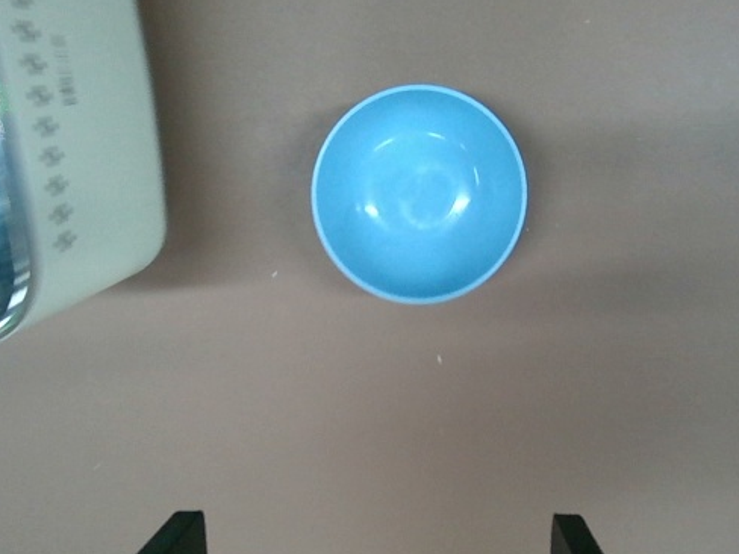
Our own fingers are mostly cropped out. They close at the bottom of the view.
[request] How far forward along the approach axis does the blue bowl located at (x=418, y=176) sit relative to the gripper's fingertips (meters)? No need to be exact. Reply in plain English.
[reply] Looks like 0.25 m.
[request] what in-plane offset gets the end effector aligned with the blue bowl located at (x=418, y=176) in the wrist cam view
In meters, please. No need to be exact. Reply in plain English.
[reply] Go 0.01 m right and 0.14 m up.
